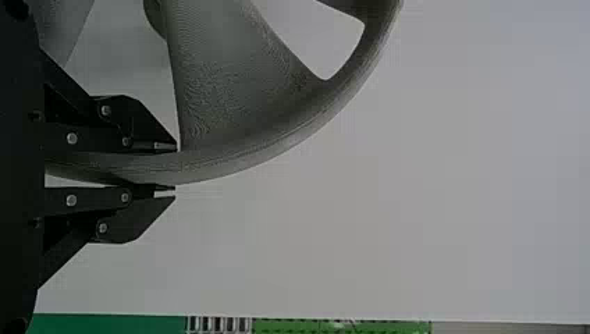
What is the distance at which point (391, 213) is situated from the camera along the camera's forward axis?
1.118 feet

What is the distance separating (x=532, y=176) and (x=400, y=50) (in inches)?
8.67

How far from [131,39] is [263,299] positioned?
307mm

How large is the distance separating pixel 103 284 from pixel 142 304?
4.5 cm

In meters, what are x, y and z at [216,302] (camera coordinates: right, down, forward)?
(-0.087, 0.145, 0.325)

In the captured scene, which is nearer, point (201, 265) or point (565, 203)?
point (201, 265)

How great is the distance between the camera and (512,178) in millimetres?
354

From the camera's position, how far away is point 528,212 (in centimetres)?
35.9

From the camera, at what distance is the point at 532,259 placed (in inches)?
14.32

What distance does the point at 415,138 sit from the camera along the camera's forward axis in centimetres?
33.8

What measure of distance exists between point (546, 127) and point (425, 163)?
0.159 metres

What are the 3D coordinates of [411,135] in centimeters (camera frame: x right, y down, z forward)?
(12.9, -3.8, 33.8)

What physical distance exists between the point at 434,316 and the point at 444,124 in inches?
8.92

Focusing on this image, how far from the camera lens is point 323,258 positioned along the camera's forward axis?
335mm

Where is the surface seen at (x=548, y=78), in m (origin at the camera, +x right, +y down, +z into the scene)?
(0.299, -0.108, 0.351)

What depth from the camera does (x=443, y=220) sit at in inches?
13.70

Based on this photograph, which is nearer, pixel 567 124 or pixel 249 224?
pixel 249 224

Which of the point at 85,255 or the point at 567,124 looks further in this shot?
the point at 567,124

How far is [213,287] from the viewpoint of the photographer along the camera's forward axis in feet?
1.063

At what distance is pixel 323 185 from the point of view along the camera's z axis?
0.330m

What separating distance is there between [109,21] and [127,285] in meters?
0.273
